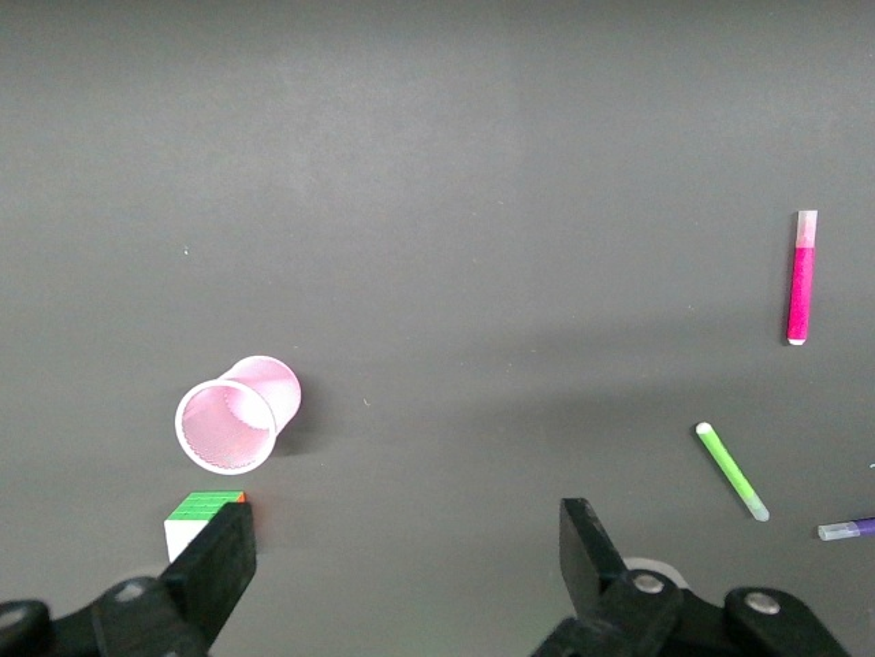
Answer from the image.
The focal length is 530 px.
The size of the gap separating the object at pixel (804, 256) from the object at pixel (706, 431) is 0.114 meters.
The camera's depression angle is 78 degrees.
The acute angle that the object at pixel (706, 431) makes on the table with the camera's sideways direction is 53 degrees.
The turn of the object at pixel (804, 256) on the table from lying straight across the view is 88 degrees.
